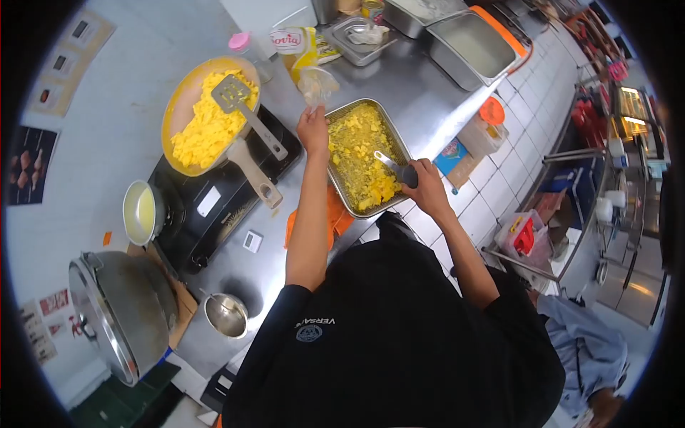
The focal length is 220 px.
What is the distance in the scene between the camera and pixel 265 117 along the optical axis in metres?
0.55

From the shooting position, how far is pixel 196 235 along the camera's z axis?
56.5 centimetres

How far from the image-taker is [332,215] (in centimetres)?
60.1

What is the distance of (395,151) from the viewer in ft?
1.91

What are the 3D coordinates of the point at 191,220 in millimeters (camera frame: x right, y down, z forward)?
(-468, 5, 564)

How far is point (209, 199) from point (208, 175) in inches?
2.72

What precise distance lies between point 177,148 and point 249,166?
285 mm

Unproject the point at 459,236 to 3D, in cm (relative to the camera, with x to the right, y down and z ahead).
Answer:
(24.1, 3.4, 40.0)

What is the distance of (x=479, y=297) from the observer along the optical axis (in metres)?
0.35

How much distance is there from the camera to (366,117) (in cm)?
57.7

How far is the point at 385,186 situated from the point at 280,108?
1.402ft

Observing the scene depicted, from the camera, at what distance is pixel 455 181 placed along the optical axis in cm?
141.5

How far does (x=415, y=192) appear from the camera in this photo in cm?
46.7

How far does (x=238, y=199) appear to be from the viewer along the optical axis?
553 millimetres

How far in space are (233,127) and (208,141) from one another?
72mm

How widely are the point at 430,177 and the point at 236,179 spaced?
0.48 meters

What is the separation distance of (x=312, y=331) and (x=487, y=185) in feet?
5.66

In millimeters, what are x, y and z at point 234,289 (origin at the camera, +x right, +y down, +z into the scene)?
(-381, 249, 680)
